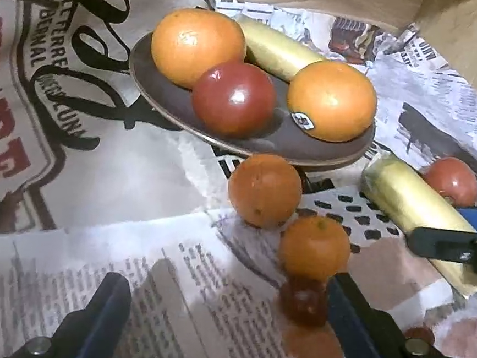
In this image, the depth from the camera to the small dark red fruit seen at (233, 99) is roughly 184 millimeters.
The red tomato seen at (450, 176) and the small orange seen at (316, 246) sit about 137 millimeters from each other.
